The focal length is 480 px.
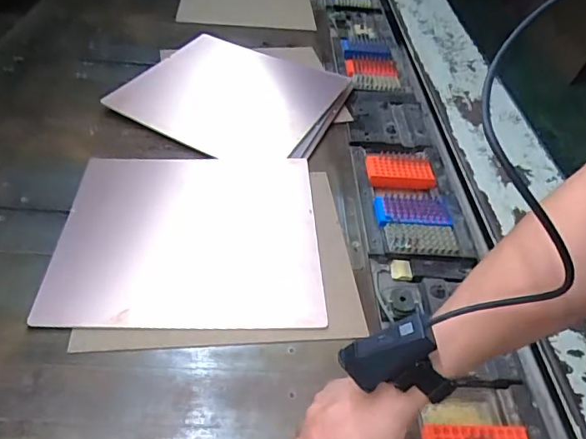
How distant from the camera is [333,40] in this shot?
4.054 ft

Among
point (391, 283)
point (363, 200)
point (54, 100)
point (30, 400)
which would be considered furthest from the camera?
point (54, 100)

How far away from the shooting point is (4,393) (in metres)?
0.500

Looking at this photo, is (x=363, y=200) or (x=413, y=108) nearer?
(x=363, y=200)

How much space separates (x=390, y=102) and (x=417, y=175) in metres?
0.261

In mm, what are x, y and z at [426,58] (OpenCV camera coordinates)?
(295, -355, 1074)

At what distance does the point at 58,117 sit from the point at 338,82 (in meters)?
0.546

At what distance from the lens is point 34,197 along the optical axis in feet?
2.387

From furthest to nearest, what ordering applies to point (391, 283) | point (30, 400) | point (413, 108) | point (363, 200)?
point (413, 108), point (363, 200), point (391, 283), point (30, 400)

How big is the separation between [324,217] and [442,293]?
8.40 inches

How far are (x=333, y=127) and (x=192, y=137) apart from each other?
26.4cm

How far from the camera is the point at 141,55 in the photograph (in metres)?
1.125

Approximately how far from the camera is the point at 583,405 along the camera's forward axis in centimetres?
49.4

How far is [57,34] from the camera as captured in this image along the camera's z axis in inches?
43.95

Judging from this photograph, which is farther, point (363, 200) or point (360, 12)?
point (360, 12)

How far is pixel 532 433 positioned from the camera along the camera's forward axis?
51.9 centimetres

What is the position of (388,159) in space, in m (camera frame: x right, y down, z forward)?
(0.170, -0.107, 0.863)

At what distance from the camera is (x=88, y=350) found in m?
0.543

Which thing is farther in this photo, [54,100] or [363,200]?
[54,100]

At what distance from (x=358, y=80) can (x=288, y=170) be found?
342 millimetres

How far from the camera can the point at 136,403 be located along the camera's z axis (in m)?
0.506

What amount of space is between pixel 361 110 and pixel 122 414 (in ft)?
2.374

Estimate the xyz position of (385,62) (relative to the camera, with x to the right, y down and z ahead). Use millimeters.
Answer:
(215, -363, 1126)
